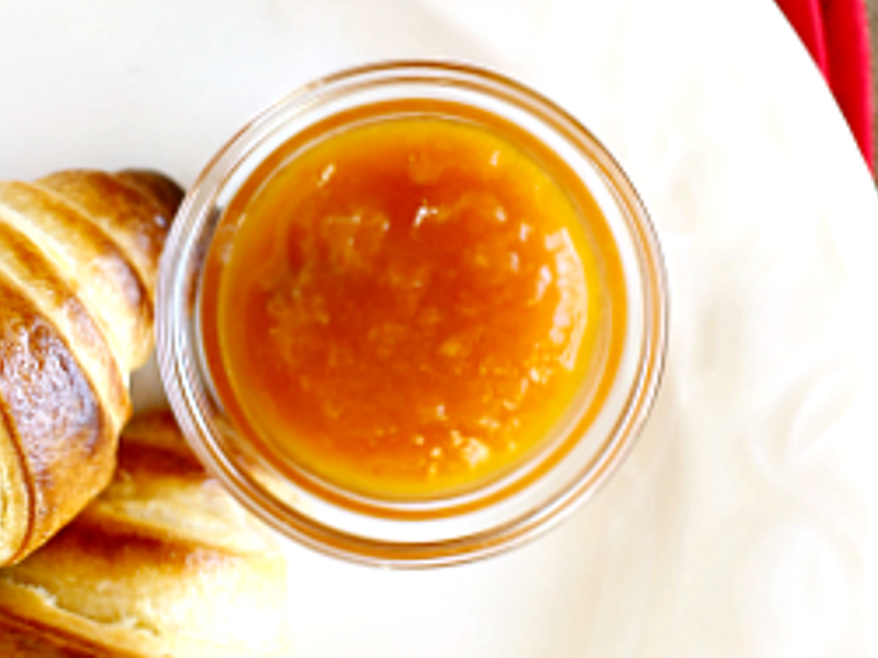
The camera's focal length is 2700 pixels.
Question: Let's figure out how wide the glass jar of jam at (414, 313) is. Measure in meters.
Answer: 0.063 meters.

